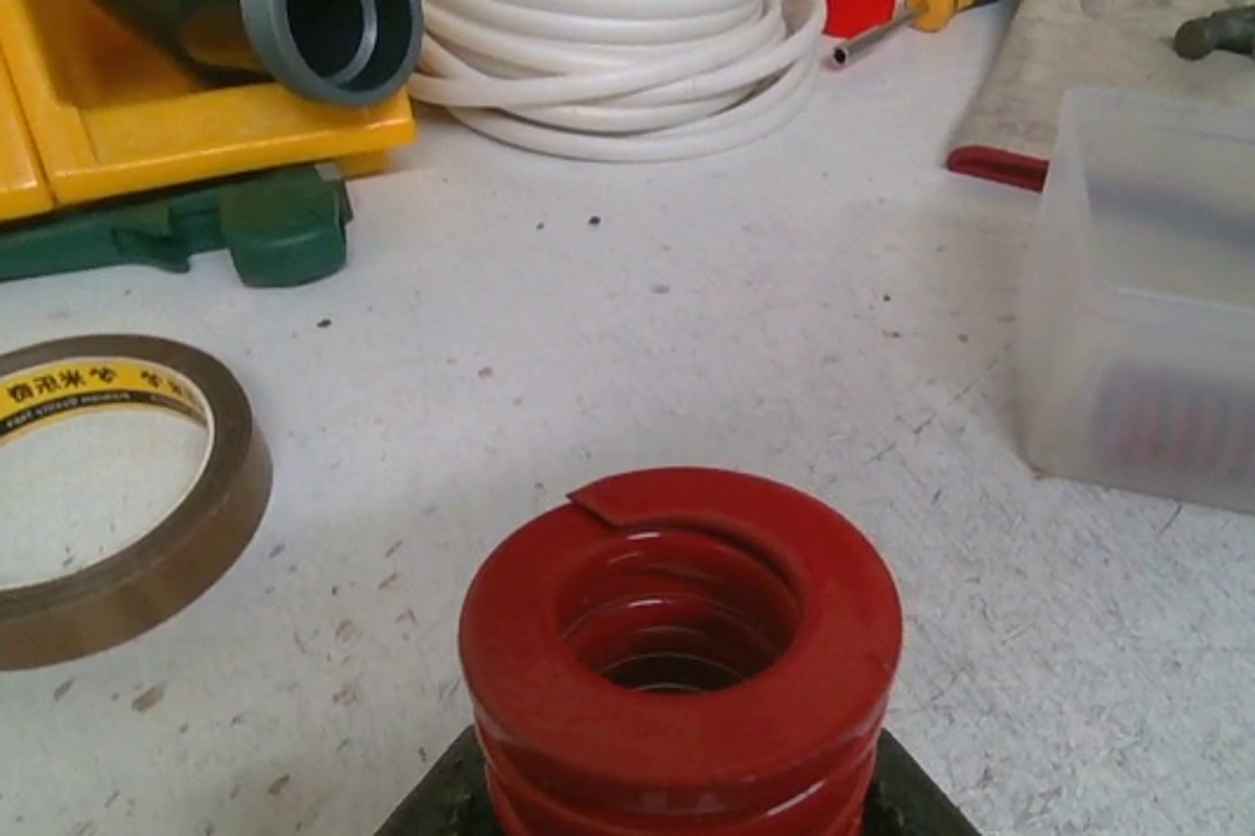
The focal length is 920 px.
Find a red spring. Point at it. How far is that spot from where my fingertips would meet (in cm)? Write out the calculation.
Where the fingertips would meet: pixel (687, 779), depth: about 9.5 cm
Red spring: pixel (684, 639), depth: about 9.3 cm
Ahead = object depth - fingertip depth = 9.3 - 9.5 = -0.2 cm
Right of the fingertips: about 0.0 cm
Down from the fingertips: about -1.5 cm
Total distance = sqrt(ahead^2 + right^2 + down^2) = sqrt((-0.2)^2 + 0.0^2 + (-1.5)^2) = 1.5 cm
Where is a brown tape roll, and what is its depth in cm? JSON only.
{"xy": [97, 608], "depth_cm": 20.9}
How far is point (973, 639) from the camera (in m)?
0.23
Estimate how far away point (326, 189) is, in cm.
31.6
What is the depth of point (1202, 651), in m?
0.23
